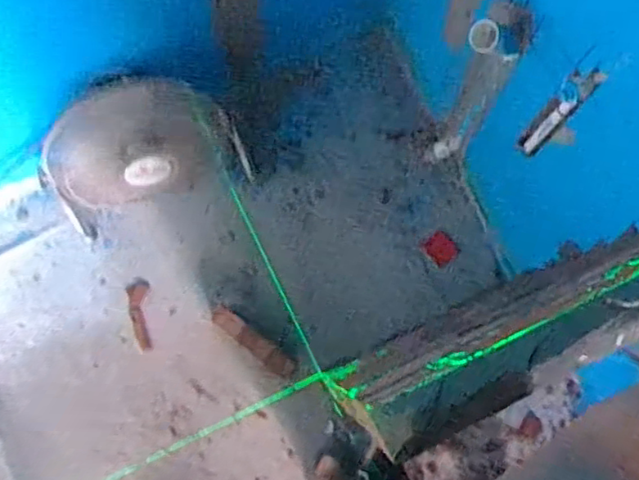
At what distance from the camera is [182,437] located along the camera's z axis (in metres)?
1.368

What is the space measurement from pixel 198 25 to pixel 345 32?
0.343 m

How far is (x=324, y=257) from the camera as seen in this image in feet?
4.830

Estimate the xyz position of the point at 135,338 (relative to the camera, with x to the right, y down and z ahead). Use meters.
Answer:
(-0.424, 0.227, 1.416)

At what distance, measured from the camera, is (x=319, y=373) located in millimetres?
1419

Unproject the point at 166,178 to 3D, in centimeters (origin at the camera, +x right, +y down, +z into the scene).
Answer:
(-33.1, -13.2, 133.3)

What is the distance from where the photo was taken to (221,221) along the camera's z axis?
1421 mm

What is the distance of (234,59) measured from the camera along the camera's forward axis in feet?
4.293

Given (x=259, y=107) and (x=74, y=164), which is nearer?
(x=74, y=164)

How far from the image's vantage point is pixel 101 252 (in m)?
1.389

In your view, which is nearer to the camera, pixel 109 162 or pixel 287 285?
pixel 109 162

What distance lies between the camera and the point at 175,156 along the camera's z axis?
132.2 cm

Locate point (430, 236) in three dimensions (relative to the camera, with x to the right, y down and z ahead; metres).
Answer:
(0.277, -0.009, 1.534)

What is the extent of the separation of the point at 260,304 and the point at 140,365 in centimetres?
31.4

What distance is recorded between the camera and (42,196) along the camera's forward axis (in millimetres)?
1313

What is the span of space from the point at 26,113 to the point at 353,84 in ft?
2.353

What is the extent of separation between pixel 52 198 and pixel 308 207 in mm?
564

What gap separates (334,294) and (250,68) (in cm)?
54.4

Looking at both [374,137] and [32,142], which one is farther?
[374,137]

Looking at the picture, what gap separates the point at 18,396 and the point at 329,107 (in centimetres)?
96.9

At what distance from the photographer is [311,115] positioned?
4.777 ft
